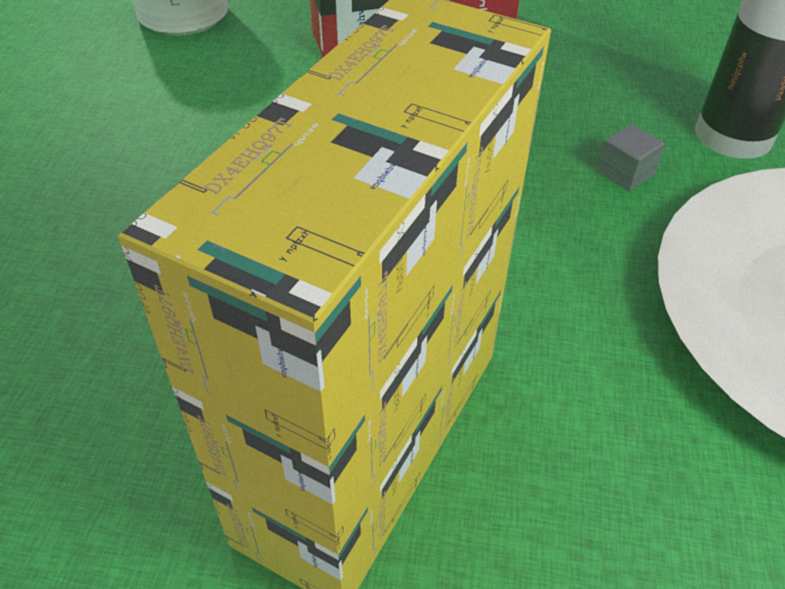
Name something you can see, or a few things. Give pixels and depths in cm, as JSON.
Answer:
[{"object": "block", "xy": [630, 157], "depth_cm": 50.6}]

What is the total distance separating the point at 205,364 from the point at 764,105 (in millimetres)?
449

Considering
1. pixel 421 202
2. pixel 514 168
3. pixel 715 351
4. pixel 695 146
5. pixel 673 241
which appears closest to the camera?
pixel 421 202

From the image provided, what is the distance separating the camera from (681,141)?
563 millimetres

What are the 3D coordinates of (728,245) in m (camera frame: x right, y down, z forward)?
(0.212, -0.031, 0.475)

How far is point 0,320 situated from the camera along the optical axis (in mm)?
440

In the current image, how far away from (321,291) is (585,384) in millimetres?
262

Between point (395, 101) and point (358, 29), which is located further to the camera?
point (358, 29)

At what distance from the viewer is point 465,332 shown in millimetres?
340

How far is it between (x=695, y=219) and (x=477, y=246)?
239mm

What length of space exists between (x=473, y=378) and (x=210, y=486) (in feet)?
0.499

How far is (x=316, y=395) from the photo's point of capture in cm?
20.7

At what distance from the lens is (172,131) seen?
0.564 meters

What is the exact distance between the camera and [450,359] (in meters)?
0.333

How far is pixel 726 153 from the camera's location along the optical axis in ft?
1.804

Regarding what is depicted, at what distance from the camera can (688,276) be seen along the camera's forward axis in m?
0.448

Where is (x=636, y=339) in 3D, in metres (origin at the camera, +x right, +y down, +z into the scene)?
(0.141, 0.026, 0.436)

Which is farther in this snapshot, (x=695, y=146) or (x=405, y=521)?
(x=695, y=146)
